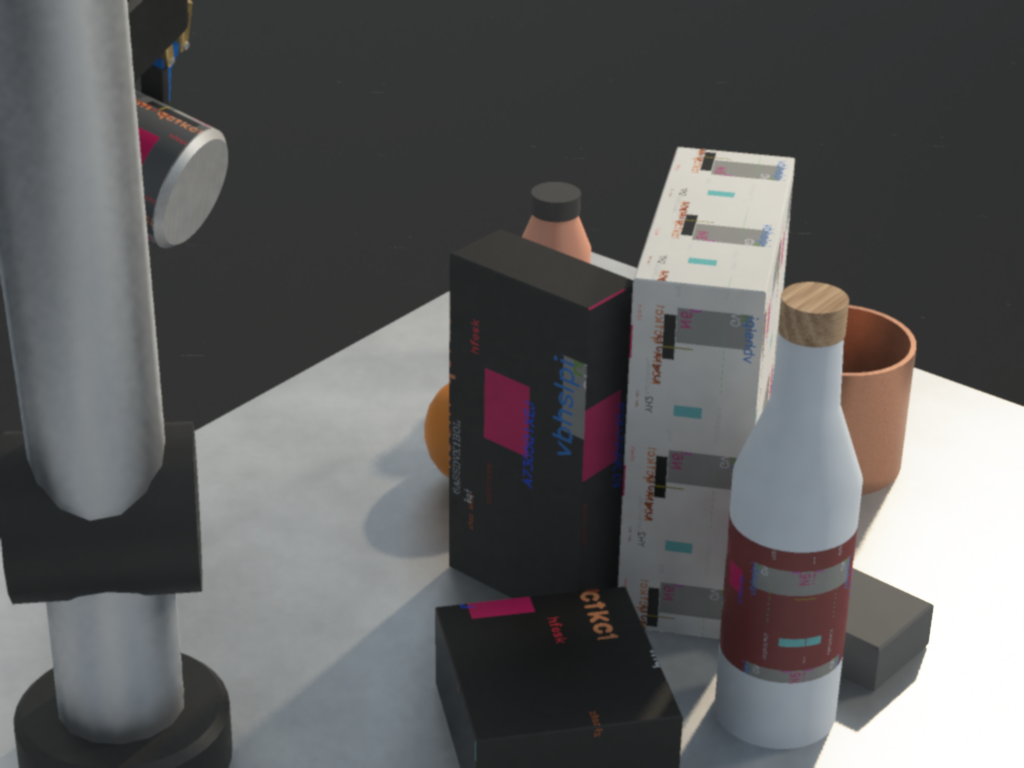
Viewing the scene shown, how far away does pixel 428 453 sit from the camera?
127.6 centimetres

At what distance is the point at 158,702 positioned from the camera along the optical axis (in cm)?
98.7

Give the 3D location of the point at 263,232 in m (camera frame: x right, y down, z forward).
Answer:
(-0.342, -0.209, 2.971)

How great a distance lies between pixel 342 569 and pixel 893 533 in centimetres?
30.9

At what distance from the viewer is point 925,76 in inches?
138.23

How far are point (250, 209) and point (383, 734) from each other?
80.70 inches

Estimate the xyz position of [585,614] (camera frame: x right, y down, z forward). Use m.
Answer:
(0.036, 0.113, 1.058)

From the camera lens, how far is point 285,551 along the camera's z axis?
3.888ft

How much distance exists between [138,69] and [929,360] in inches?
67.05

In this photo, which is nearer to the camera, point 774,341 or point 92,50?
point 92,50

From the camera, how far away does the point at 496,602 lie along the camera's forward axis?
1.07 m

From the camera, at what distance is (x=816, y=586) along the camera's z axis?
999 mm

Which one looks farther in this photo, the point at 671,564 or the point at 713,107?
the point at 713,107

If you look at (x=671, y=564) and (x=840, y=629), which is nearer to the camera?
(x=840, y=629)

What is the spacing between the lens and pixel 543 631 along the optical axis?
104.6cm

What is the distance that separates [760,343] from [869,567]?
20.6 centimetres

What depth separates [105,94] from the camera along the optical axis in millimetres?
788
